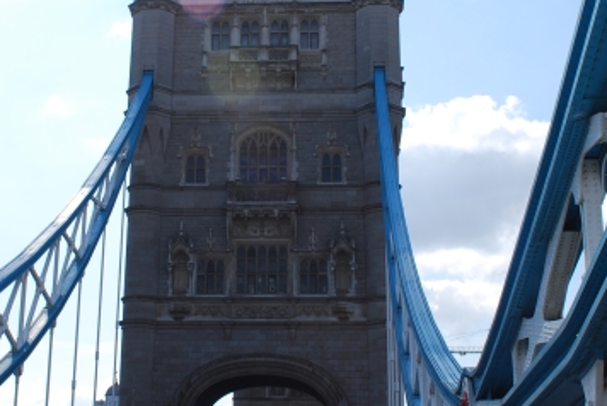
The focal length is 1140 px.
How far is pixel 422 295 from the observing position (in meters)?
28.7

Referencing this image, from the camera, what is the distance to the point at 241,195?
36.7 meters

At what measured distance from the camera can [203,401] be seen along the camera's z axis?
37.4m

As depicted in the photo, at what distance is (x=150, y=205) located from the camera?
3647 centimetres

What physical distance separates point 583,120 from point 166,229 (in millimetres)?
26938

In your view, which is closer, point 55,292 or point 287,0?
point 55,292

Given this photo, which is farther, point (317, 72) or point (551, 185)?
point (317, 72)

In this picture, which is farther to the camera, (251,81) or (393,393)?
(251,81)

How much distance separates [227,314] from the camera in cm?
3555

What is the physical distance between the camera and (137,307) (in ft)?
116

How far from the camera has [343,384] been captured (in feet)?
115

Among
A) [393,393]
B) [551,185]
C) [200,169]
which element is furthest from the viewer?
[200,169]

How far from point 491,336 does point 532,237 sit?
2425 millimetres

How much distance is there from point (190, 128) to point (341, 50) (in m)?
5.88

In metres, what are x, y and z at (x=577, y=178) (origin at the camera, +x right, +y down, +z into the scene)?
(2.64, -0.24, 11.15)

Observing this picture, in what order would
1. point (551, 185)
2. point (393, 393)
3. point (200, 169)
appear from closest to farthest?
point (551, 185) < point (393, 393) < point (200, 169)

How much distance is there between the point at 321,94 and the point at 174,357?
991cm

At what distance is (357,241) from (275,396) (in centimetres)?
2695

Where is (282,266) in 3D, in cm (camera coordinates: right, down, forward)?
(-69, 202, 3636)

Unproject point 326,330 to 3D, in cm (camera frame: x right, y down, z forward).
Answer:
(69, 390, 3545)

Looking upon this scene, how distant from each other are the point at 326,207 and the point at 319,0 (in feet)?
25.2

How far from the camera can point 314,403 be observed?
6088 cm

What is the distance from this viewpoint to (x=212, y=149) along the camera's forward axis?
3749 centimetres
